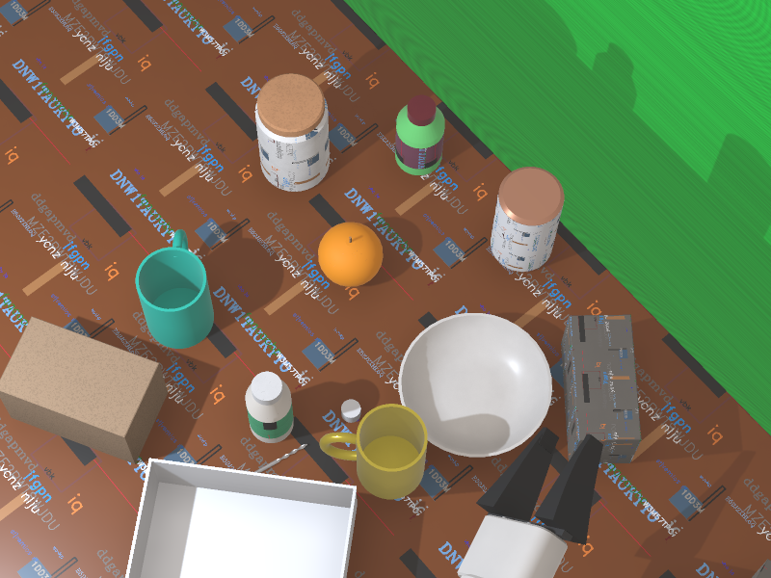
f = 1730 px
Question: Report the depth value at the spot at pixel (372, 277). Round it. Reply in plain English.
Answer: The spot at pixel (372, 277) is at a depth of 1.8 m.

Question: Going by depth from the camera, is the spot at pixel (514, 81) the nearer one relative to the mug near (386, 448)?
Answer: no

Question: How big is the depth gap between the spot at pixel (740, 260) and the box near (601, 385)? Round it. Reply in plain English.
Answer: The extra depth of the spot at pixel (740, 260) over the box near (601, 385) is 0.4 m.

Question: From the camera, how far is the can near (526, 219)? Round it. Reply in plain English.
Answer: The camera is separated from the can near (526, 219) by 1.7 m.

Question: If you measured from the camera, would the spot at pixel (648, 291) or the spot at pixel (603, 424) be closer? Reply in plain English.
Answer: Measured from the camera, the closer of the spot at pixel (648, 291) and the spot at pixel (603, 424) is the spot at pixel (603, 424).

